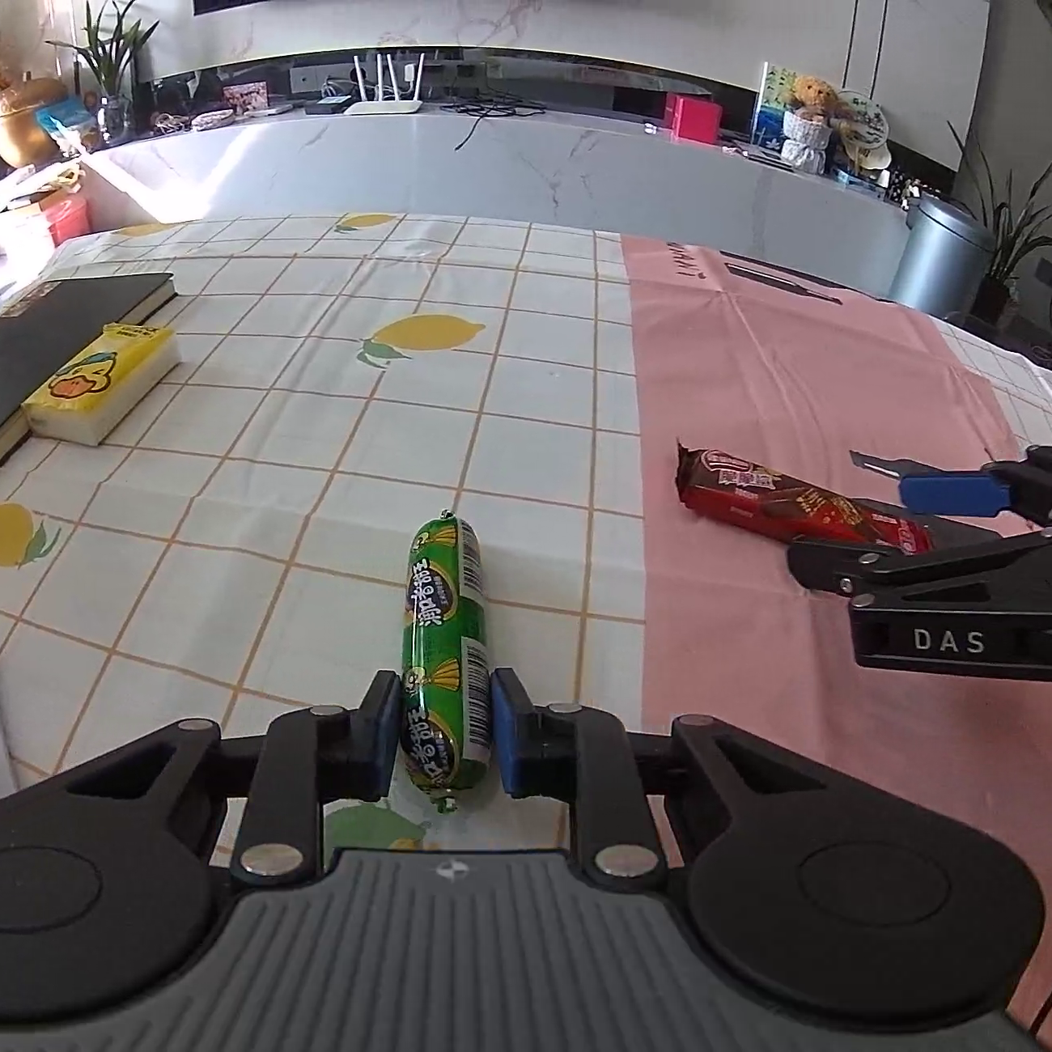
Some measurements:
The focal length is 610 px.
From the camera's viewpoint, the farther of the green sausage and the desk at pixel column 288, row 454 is the desk.
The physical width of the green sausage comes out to 0.8 in.
